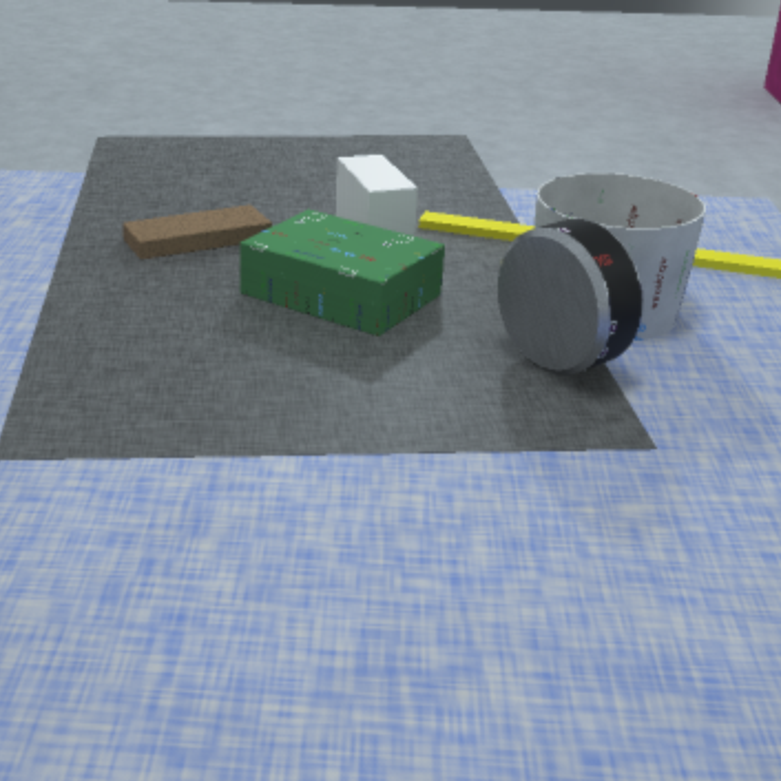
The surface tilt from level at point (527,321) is 90°.
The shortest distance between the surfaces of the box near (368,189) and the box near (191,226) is 5.4 centimetres.
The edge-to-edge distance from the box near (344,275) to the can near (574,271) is 5.8 centimetres.
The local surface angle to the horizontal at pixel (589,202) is 87°.
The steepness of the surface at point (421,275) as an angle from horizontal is 89°.
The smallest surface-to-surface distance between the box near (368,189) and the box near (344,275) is 1.8 centimetres.
